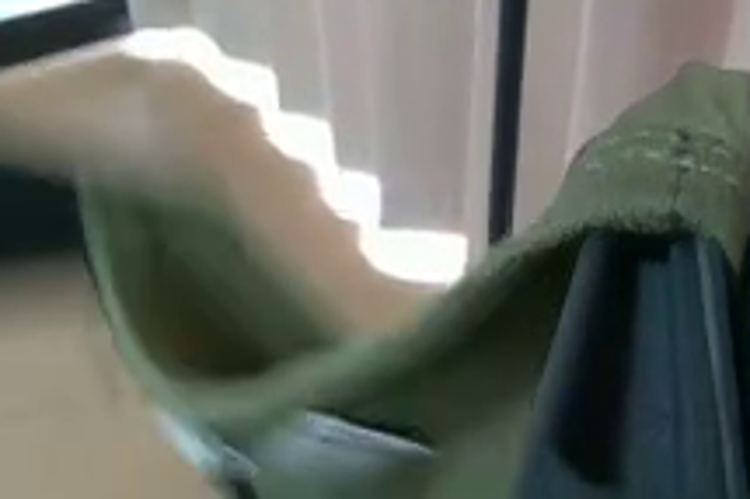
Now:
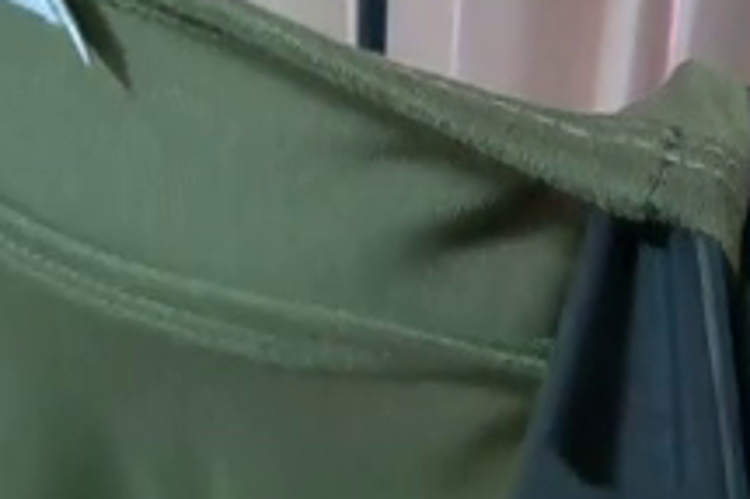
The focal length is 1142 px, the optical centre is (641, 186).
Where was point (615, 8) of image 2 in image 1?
out of view
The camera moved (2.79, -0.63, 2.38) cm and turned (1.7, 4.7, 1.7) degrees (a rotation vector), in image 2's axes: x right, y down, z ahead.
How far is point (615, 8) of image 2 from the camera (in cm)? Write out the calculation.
Same point in image 1: out of view, so can't triangulate
Depth ≈ 83.8 cm
